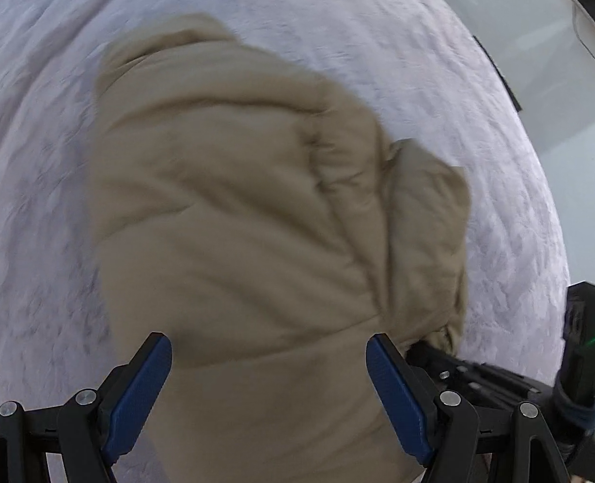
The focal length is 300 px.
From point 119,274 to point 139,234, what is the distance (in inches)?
0.91

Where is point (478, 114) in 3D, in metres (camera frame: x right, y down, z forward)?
(0.295, -0.204, 0.385)

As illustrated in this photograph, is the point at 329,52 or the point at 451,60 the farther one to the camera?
the point at 451,60

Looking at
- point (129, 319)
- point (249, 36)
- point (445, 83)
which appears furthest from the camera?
point (445, 83)

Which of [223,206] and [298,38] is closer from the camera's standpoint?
[223,206]

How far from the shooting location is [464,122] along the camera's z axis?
1.213 ft

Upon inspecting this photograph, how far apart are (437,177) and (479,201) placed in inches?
8.48

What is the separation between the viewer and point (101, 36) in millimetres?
248

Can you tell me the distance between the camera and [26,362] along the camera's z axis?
0.146 m

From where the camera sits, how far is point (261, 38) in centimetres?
30.6

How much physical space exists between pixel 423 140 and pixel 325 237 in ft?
0.856

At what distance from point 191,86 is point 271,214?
0.275 feet

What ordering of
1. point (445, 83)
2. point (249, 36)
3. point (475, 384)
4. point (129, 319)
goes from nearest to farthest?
point (129, 319)
point (475, 384)
point (249, 36)
point (445, 83)

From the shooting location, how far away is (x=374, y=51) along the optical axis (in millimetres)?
353

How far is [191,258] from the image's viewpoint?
128 millimetres

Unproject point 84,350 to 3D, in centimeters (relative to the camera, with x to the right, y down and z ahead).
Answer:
(-14.9, 7.6, 16.2)

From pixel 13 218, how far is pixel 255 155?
0.226 metres

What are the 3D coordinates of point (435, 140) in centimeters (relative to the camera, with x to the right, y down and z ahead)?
(17.8, -13.0, 34.0)

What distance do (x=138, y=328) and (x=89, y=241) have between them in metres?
0.115

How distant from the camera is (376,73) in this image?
0.342 meters

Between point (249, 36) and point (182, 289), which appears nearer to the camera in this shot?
point (182, 289)

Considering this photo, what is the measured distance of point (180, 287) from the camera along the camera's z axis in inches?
4.94

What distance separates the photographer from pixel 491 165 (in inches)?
14.41
